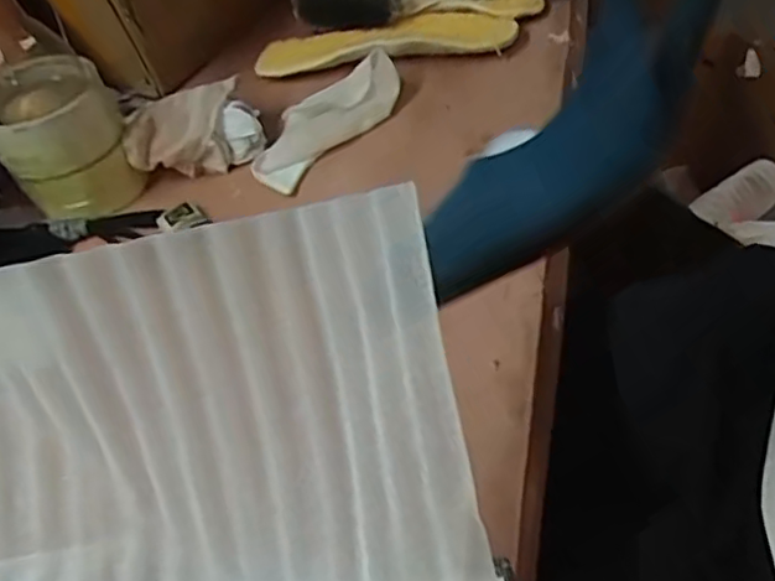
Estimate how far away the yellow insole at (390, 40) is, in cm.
61.6
